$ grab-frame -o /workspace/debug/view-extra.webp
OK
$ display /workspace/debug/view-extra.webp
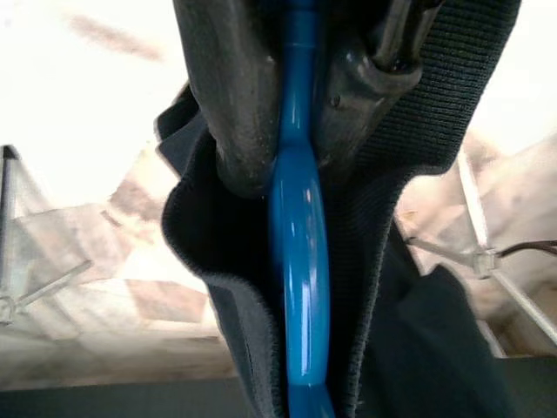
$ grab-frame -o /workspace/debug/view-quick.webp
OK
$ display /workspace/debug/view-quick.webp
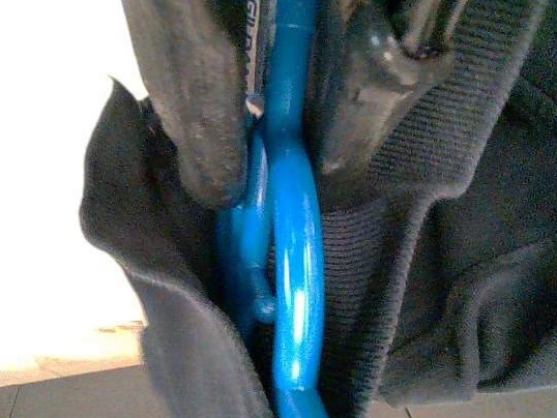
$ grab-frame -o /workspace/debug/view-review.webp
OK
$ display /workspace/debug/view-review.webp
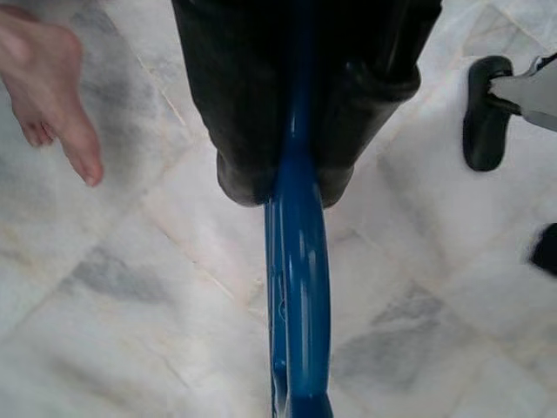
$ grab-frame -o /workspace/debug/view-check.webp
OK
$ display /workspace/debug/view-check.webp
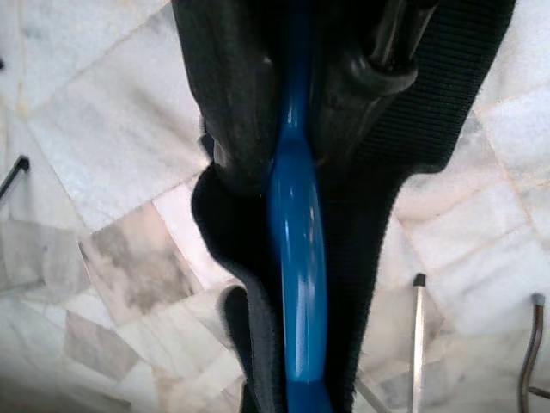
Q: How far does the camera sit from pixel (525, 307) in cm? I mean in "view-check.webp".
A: 90.3
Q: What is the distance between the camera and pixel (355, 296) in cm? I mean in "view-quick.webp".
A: 8.3
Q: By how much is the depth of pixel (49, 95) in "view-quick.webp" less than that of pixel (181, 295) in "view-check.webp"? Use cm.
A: 30.2
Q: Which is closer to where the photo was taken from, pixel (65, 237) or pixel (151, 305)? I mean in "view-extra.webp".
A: pixel (65, 237)
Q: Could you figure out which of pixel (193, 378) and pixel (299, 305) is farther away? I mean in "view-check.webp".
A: pixel (193, 378)
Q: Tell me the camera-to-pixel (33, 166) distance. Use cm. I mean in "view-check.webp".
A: 89.2
